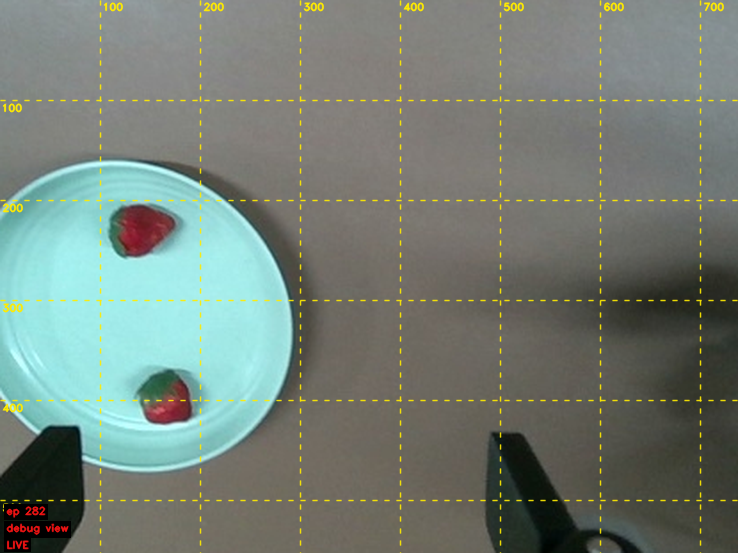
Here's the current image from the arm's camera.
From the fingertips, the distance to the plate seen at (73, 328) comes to 316 millimetres.
